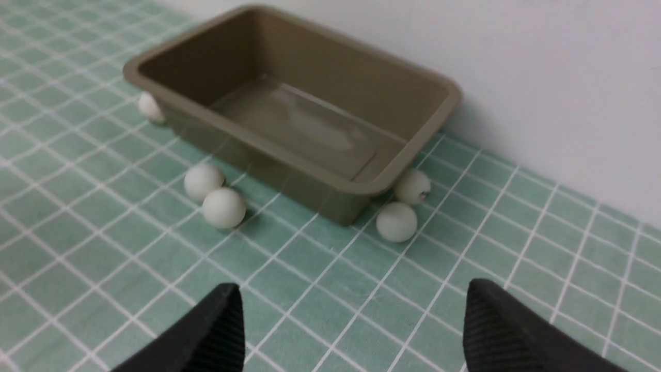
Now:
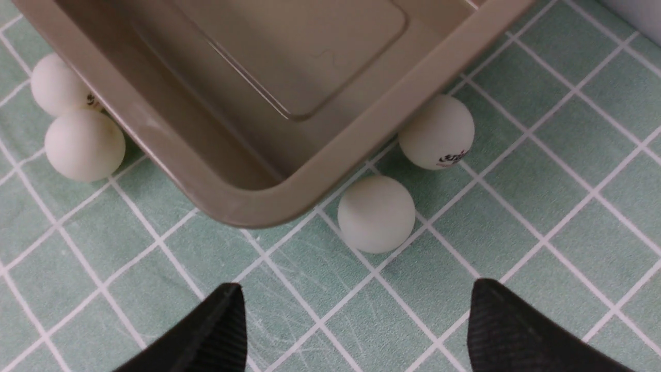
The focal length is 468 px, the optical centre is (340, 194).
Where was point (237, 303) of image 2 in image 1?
on the gripper
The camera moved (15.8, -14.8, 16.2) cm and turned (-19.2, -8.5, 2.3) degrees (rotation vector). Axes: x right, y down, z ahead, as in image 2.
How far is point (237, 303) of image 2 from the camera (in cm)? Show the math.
Match in image 1: it moves with the camera, so can't triangulate
Estimated depth ≈ 11.1 cm
